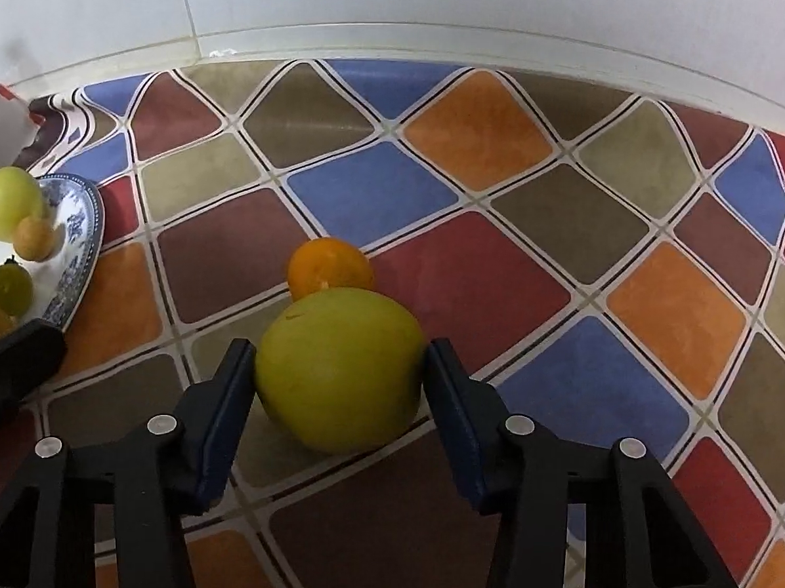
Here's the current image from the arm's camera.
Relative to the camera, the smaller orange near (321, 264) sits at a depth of 142 mm.
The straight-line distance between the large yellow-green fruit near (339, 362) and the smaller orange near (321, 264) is 52 mm.
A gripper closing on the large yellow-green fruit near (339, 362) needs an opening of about 45 mm.
